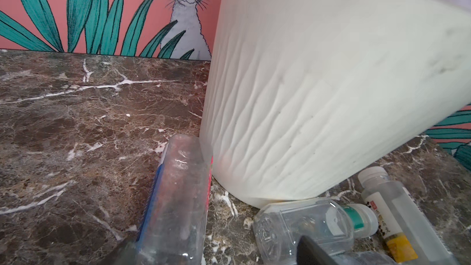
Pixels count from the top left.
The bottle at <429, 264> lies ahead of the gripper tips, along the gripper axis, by 3.2 inches.
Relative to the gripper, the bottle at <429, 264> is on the right.
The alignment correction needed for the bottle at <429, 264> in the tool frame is 10.3 inches right and 5.9 inches down.
